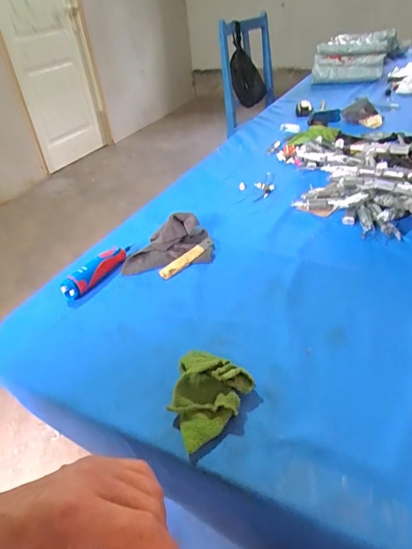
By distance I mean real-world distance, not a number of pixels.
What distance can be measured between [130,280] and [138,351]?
0.159 metres

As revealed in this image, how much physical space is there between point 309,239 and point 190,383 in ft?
1.176

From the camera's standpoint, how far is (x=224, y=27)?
1.584 m

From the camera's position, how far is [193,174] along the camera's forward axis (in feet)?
3.015

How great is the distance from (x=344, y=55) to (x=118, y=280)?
1.433 metres

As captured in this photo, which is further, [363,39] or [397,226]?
[363,39]

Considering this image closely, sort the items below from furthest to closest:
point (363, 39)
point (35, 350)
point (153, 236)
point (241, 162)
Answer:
point (363, 39) > point (241, 162) > point (153, 236) > point (35, 350)

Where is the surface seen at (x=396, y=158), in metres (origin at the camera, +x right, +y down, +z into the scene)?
(0.363, -0.221, 0.736)

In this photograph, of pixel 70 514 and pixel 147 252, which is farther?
pixel 147 252

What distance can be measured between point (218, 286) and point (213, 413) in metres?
0.224

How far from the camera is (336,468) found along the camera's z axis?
35.2cm

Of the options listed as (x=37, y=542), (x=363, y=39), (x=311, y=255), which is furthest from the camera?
(x=363, y=39)

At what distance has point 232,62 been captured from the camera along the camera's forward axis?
176.3 centimetres

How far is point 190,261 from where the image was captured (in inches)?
25.33

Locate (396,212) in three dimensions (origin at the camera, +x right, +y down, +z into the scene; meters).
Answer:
(0.315, -0.102, 0.639)

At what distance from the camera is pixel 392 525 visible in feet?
1.024

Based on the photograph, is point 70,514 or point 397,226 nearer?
point 70,514

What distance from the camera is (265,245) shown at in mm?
651

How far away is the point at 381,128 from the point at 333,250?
0.624m

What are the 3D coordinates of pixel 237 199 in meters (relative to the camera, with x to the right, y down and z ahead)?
(0.065, -0.157, 0.808)

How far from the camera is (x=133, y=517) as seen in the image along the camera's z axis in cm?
22.7

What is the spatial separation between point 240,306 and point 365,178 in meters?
0.373

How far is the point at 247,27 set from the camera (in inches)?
66.33
